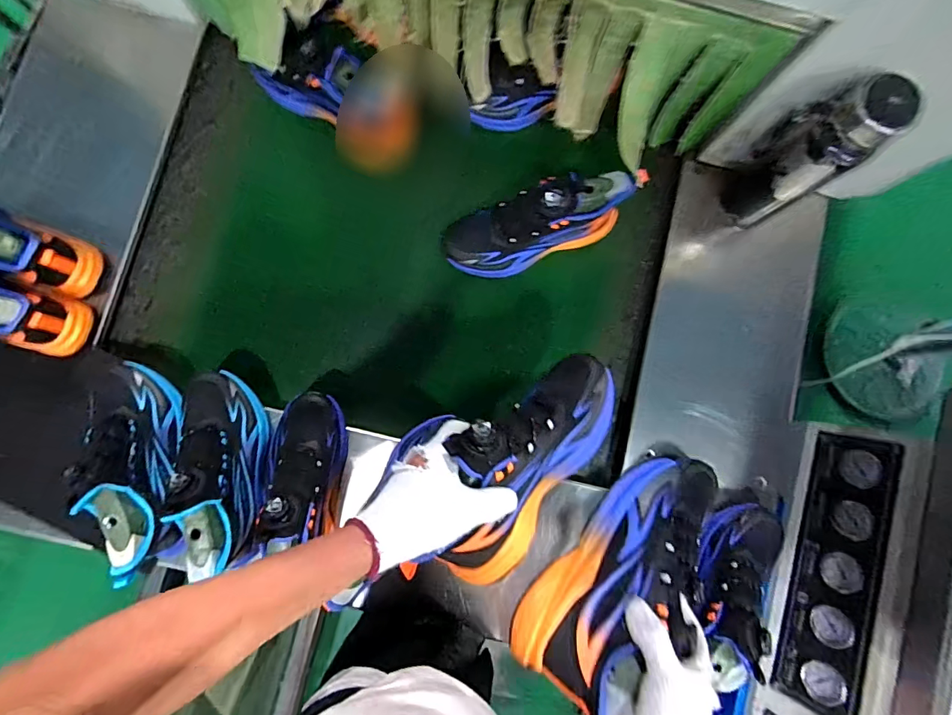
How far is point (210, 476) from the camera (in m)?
0.509
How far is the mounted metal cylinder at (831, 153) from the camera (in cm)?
59.3
